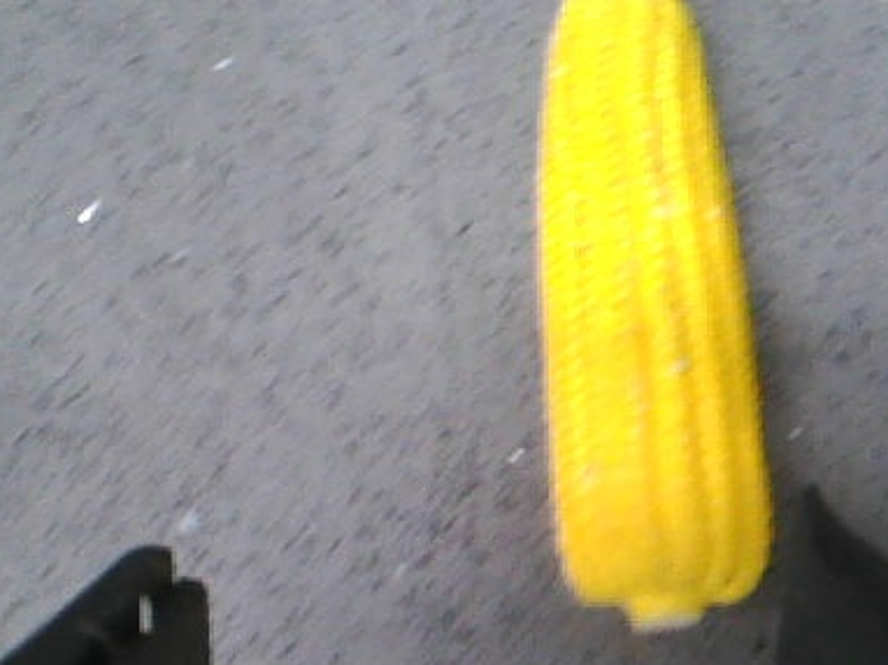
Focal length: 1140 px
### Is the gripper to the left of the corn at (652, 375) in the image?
Yep.

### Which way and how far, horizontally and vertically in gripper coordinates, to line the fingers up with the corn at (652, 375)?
3.7 centimetres to the right; 3.1 centimetres down.

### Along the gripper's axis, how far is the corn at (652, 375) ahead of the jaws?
13.2 centimetres.

